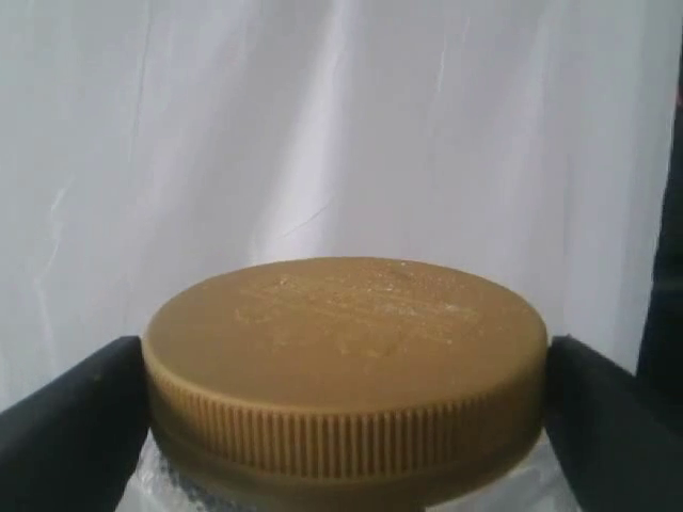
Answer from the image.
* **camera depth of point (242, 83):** 561mm
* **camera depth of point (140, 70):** 526mm
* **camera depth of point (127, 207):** 543mm
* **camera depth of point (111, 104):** 522mm
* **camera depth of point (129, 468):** 109mm
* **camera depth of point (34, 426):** 80mm
